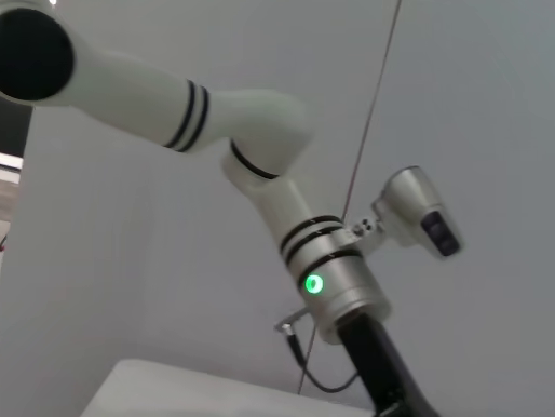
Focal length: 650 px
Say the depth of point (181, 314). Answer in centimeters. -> 78.1 centimeters
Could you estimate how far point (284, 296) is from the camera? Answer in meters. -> 0.784 meters
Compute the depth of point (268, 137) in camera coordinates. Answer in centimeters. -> 53.5 centimeters
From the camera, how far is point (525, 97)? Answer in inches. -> 30.0 inches
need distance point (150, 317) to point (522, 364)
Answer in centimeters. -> 45.6 centimeters
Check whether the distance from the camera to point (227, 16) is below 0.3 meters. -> no
